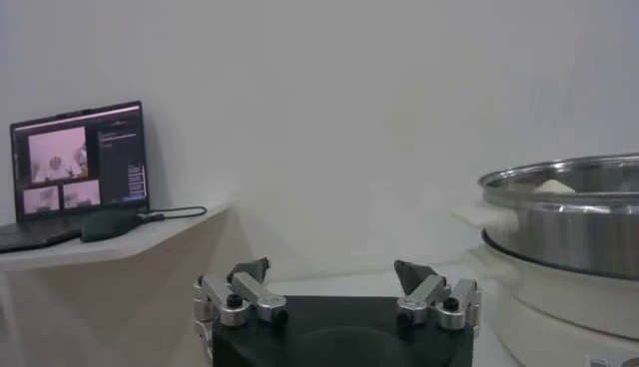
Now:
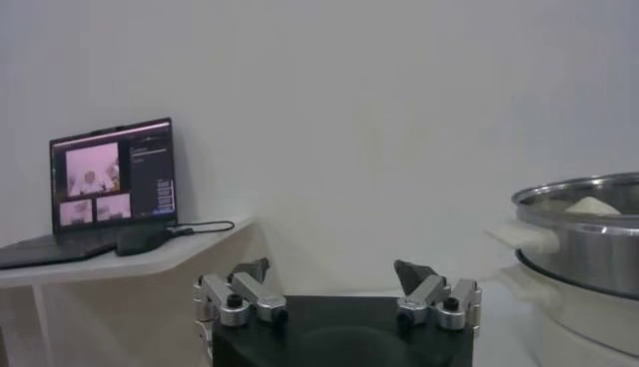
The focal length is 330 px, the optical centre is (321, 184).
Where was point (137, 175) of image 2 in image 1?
[106, 160]
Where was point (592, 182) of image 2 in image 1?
[554, 165]
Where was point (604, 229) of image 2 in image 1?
[562, 208]
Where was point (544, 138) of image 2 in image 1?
[514, 124]
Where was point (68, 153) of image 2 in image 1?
[31, 137]
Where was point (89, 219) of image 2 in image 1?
[55, 207]
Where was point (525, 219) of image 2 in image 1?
[490, 201]
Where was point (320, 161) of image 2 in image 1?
[296, 146]
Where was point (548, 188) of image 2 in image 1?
[514, 172]
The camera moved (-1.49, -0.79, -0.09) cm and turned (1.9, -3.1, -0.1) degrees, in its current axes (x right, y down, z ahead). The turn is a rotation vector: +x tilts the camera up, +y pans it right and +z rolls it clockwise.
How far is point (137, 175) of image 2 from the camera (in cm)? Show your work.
Same point in image 1: (106, 160)
Lens distortion: small
With the camera's turn undone = (106, 160) rotated by (-1.9, 3.1, 0.1) degrees = (131, 171)
Parallax in x = 131 - 137 = -6 px, too small to triangulate
Depth by eye ≈ 79.8 cm
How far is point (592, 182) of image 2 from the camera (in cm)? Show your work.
Same point in image 1: (554, 165)
Lens distortion: small
With the camera's turn undone = (554, 165) rotated by (-1.9, 3.1, 0.1) degrees = (582, 176)
Parallax in x = 582 - 592 = -10 px
Pixels from centre = 582 - 321 = 261 px
Depth = (focal length × move right - pixels from centre × move ahead) / parallax = (330 × (-1.49) - 261 × (-0.09)) / (-10) = (-491.7 - (-23.49)) / (-10) = -468.21 / (-10) = 46.8 cm
